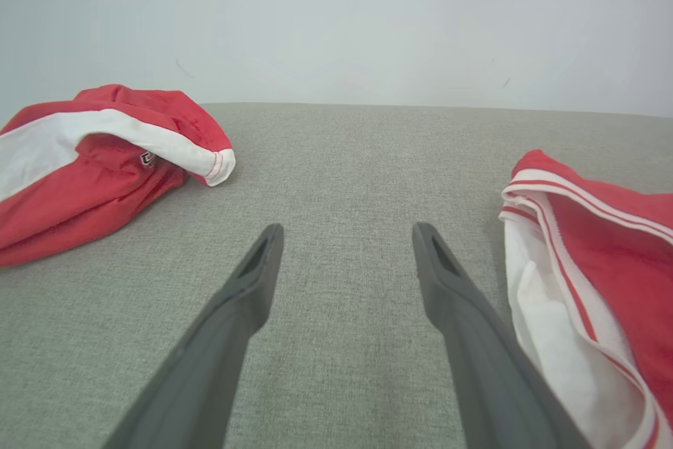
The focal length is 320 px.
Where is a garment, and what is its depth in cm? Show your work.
Position in the image: (89, 155)
Opposite edges: (47, 103), (96, 238)
Apparent size = sqrt((96 - 47)^2 + (238 - 103)^2) = 144 px
Real size: about 10.2 cm
Distance = focal length * real size / apparent size = 320 * 10.2 / 144 = 22.7 cm
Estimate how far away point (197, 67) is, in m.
0.583
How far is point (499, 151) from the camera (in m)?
0.307
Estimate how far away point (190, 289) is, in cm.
19.9
